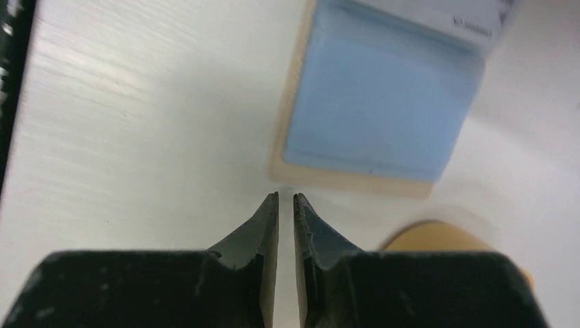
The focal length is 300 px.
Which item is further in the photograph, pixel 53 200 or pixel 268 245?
pixel 53 200

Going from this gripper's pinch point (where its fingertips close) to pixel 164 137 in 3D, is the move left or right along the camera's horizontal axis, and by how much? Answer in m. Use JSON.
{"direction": "left", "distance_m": 0.053}

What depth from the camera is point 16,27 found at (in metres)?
0.10

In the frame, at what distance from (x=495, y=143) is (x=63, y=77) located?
0.753 ft

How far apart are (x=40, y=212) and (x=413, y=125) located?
0.611 ft

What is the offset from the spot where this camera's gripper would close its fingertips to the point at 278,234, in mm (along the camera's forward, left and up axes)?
(18, 4, -23)

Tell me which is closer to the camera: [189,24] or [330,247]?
[330,247]

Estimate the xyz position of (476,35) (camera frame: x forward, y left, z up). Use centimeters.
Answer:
(15.0, -9.6, 6.7)

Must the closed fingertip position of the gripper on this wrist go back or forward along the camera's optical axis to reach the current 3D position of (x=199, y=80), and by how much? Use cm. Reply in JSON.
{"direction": "back", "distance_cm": 2.5}

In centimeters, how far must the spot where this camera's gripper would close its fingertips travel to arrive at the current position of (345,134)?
4.5

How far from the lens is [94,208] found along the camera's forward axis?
0.13 meters

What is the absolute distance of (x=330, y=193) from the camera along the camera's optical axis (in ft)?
0.55

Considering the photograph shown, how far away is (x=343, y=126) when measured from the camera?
0.15 metres

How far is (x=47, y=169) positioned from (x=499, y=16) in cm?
22.4

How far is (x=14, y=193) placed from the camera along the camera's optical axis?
0.403ft

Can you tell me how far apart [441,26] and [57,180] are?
18.8 centimetres

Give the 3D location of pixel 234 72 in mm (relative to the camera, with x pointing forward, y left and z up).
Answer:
(127, 23, 40)

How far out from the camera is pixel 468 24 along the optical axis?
14.5cm

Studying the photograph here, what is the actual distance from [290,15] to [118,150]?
93 mm

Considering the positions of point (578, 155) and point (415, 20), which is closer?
point (415, 20)

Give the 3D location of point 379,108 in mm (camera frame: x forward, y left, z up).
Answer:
(152, -47, 29)

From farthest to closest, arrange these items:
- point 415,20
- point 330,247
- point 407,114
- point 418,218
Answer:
point 418,218
point 407,114
point 415,20
point 330,247

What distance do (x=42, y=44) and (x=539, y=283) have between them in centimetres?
39.5

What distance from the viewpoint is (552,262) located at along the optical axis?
0.27 m

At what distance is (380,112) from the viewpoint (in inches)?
6.03

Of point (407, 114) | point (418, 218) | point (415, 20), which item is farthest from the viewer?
point (418, 218)

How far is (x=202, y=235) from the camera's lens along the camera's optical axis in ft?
0.51
